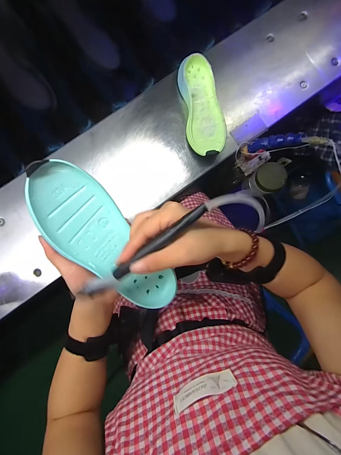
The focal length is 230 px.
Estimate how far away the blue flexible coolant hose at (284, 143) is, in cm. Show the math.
Endpoints: (241, 150), (328, 139)
Physical span ≈ 18.2 cm
Span in pixels = √((328 - 241)² + (150 - 139)²) = 88 px
Depth = focal length × physical span / span in pixels = 230 × 18.2 / 88 = 47.6 cm
